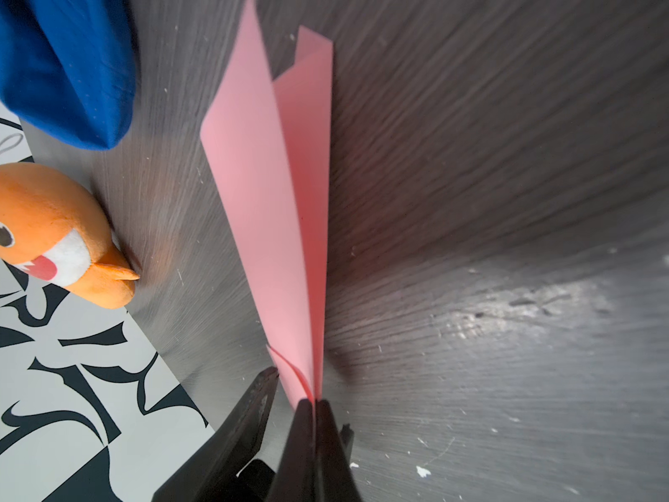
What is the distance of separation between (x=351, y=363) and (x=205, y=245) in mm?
125

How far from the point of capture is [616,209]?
0.209ft

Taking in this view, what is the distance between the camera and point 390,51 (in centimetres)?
7.4

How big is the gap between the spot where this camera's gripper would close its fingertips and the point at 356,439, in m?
0.119

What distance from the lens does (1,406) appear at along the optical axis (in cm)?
46.9

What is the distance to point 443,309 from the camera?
0.332 feet

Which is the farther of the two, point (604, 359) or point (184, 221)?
point (184, 221)

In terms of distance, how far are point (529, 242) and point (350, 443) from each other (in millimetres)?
164

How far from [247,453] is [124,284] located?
0.979 feet

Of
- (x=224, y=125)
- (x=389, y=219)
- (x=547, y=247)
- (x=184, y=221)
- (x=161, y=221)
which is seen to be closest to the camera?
(x=547, y=247)

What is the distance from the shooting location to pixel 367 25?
2.95 inches

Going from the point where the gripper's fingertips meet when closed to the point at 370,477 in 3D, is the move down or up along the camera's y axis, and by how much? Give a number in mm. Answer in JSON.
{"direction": "down", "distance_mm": 102}

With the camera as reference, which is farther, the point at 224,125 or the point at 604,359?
the point at 224,125

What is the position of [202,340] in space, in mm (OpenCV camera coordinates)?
(-154, 97, 315)

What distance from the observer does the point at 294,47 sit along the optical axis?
0.291ft

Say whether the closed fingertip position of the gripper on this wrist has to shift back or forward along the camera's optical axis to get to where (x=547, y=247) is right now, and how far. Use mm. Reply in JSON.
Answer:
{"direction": "back", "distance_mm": 19}

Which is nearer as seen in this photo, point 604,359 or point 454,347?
point 604,359

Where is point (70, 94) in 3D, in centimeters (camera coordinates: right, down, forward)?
(-13.8, -7.7, 13.9)

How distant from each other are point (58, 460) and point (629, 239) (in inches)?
31.83

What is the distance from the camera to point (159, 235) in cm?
24.5

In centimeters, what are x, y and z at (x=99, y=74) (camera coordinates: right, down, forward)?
(-11.2, -7.9, 12.7)

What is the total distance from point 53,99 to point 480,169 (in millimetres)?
196

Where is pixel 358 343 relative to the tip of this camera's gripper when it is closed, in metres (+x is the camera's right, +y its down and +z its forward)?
(0.018, -0.008, 0.047)

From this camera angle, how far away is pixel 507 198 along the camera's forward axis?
74 millimetres

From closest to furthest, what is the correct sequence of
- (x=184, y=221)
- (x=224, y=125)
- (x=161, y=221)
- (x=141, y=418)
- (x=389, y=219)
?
(x=389, y=219)
(x=224, y=125)
(x=184, y=221)
(x=161, y=221)
(x=141, y=418)

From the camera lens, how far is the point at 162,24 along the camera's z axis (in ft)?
0.392

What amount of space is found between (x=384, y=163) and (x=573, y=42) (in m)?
0.046
